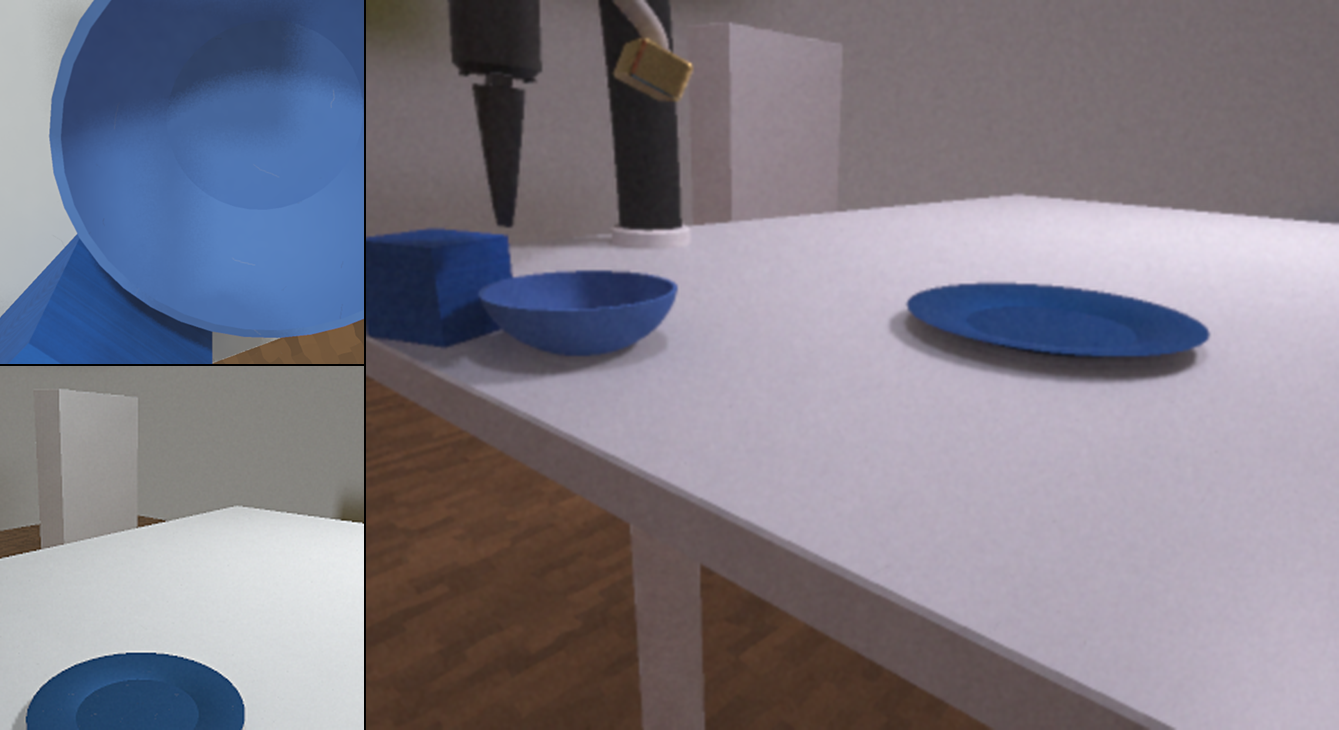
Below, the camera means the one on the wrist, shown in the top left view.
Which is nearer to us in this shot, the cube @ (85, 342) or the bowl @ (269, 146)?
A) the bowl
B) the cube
B)

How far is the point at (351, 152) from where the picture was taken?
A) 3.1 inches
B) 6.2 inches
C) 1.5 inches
B)

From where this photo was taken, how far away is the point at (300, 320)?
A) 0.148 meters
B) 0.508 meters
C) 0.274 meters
A)

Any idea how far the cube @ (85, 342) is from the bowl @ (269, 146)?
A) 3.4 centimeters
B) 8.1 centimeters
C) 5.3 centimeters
B)

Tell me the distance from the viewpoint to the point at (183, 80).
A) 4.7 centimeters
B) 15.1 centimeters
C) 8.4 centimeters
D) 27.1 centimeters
B)

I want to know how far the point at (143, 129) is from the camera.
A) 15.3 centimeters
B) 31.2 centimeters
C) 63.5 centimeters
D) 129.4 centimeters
A)

